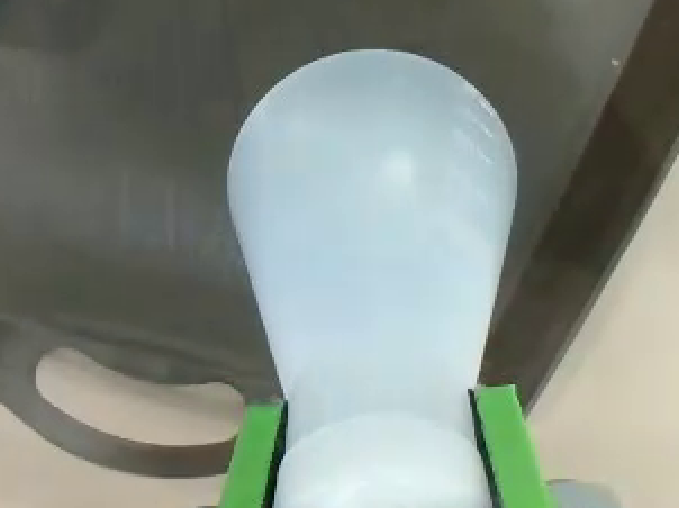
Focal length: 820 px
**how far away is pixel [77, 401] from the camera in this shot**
Looking through the camera, pixel [77, 401] is about 332 millimetres away.

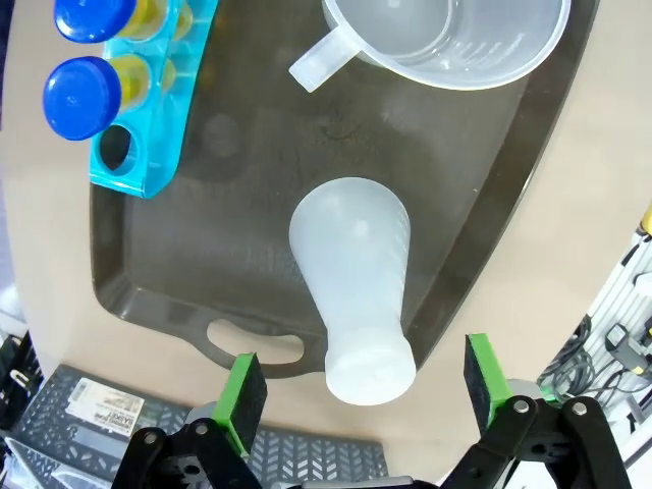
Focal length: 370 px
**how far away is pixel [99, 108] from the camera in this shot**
Looking through the camera, pixel [99, 108] is about 116 millimetres away.

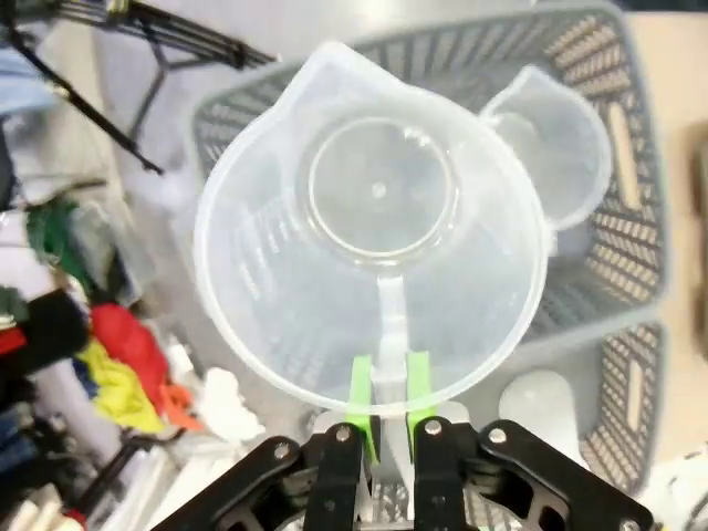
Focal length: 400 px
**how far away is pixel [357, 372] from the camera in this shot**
Looking through the camera, pixel [357, 372] is about 131 millimetres away.

